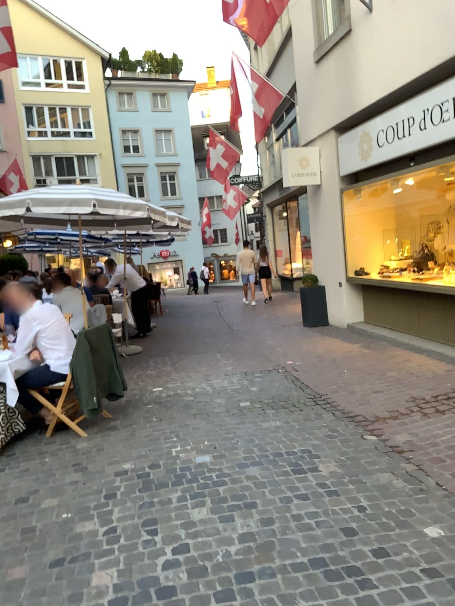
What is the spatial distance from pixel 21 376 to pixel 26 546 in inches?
71.9

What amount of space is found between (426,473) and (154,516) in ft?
5.57

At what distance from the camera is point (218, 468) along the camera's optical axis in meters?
3.32

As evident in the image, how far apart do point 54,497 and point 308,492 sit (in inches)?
61.6

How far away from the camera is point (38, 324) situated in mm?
4324

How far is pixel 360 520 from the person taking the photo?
2.62 meters

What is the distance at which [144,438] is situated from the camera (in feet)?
13.2

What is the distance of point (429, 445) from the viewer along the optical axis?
3.55 metres

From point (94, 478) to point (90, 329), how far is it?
4.61 feet

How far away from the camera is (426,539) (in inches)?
96.3

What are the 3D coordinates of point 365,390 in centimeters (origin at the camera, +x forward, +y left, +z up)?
(479, -131, -89)

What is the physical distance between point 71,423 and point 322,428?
2.02m

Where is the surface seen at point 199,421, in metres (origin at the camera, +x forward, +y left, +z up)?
(4.31, 0.23, -1.06)

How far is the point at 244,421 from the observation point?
4.25 metres

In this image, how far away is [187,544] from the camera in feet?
8.20

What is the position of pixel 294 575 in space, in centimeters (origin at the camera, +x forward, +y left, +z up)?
(222, -30, -122)

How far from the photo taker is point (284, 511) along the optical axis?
9.04ft
